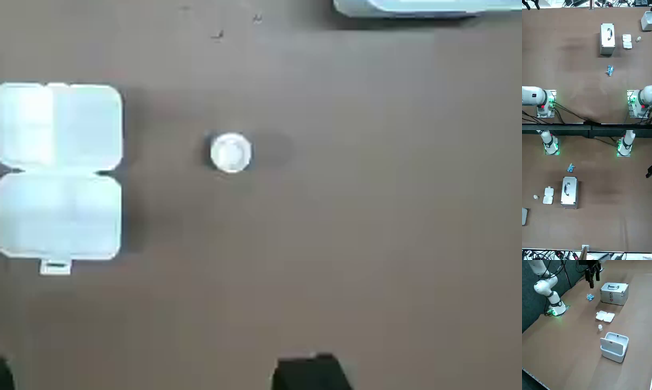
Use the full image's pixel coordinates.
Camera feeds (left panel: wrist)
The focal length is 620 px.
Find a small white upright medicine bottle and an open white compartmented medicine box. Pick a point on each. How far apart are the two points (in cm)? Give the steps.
Small white upright medicine bottle: pixel (231, 153), depth ≈ 50.7 cm
Open white compartmented medicine box: pixel (59, 171), depth ≈ 54.1 cm
Difference across the image ≈ 14.9 cm
Depth difference = 54.1 − 50.7 = 3.4 cm
Total distance = √(difference across the image² + depth difference²) = √(14.9² + 3.4²) = 15.3 cm
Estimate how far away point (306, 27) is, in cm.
52.7
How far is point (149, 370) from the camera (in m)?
0.589
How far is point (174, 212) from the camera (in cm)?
56.1
